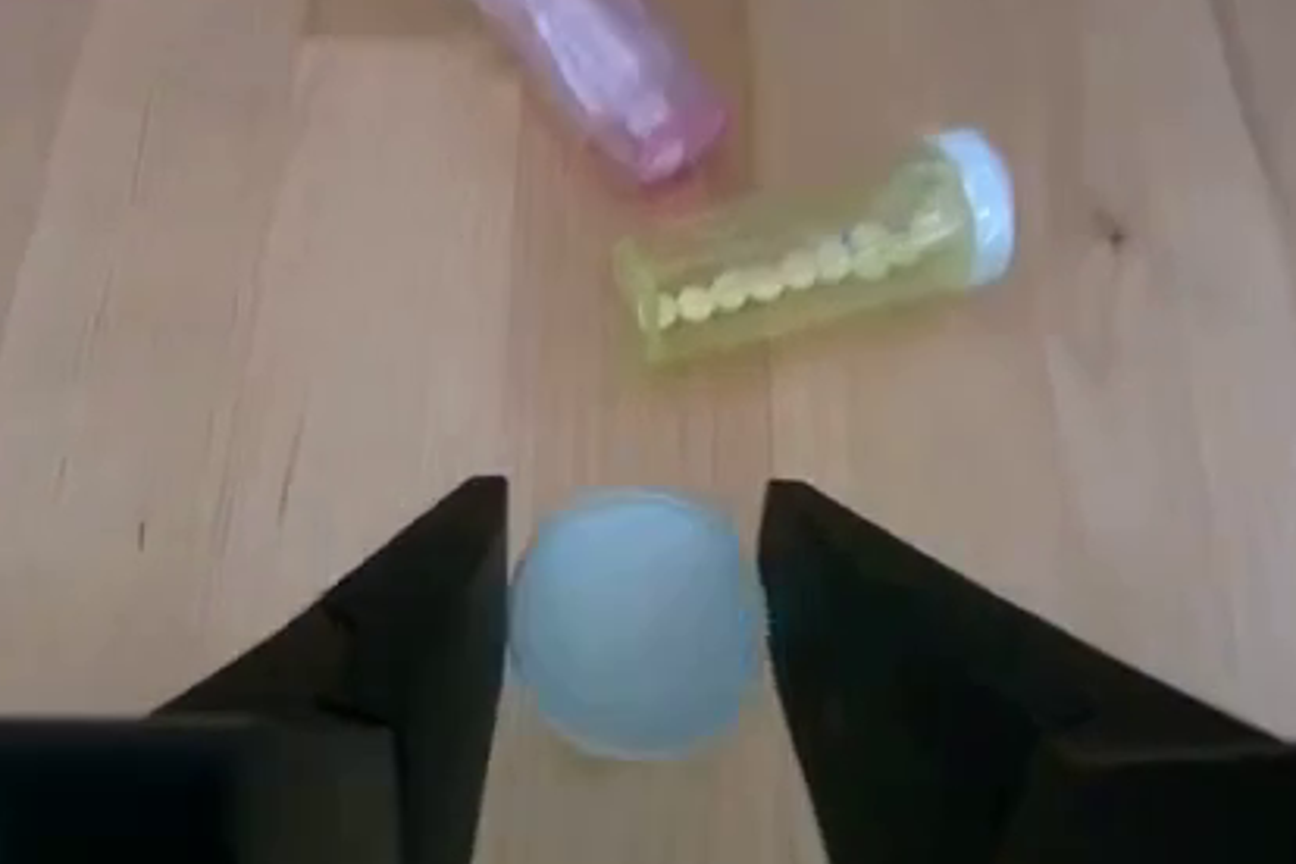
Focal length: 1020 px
> Along the image's horizontal, which way should someone push the yellow-green bottle seen at x=743, y=273 to move it toward the white cap seen at x=981, y=164, left or right?
right
> If a bug swapped left and right in a detector, which object would it wrongly call the left one, the yellow-green bottle seen at x=743, y=273 or the white cap seen at x=981, y=164?
the white cap
